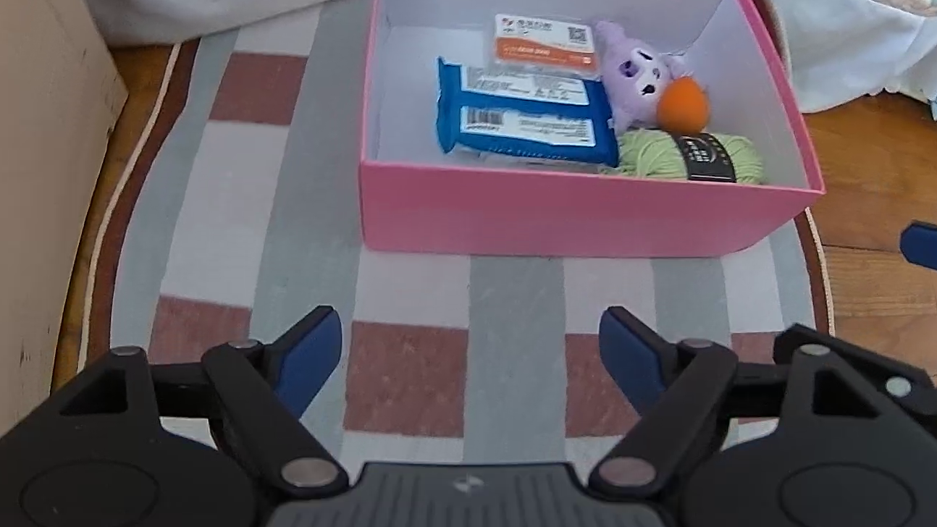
max dimension of the blue packet: 5 inches.
direct distance the blue packet @ x=497, y=110–the orange egg-shaped ball @ x=683, y=110: 6 inches.
